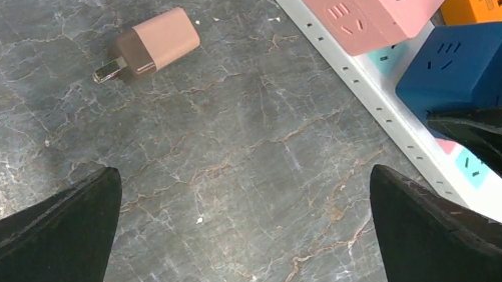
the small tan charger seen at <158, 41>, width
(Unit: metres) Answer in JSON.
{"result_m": 0.027}
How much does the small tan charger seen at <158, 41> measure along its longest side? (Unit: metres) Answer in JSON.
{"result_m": 0.063}
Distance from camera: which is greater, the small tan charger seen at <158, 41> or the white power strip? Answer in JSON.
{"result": "white power strip"}
